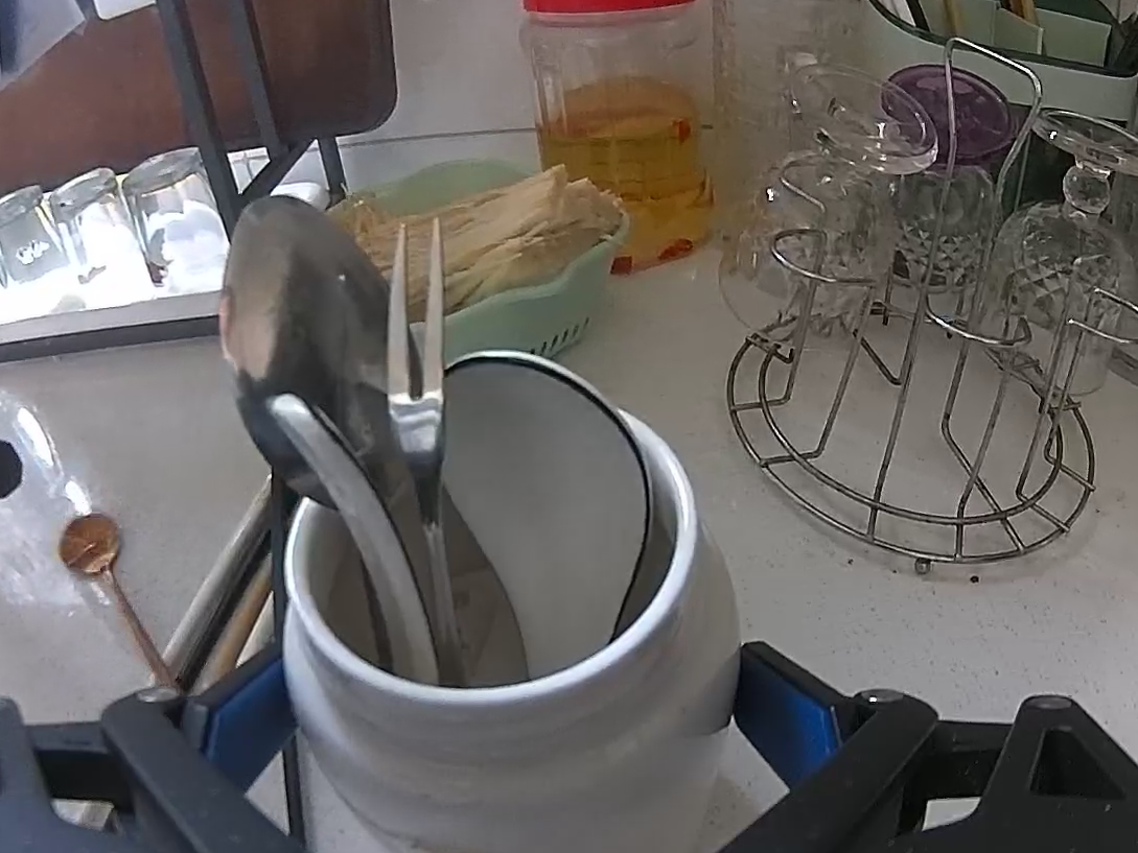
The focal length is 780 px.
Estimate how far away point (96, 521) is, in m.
0.314
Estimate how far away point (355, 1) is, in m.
0.362
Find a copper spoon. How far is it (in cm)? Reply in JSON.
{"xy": [92, 536], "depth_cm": 30.8}
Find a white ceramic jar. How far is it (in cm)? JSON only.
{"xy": [580, 766], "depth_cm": 9.7}
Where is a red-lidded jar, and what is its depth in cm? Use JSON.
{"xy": [608, 36], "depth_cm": 33.9}
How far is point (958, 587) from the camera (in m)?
0.243
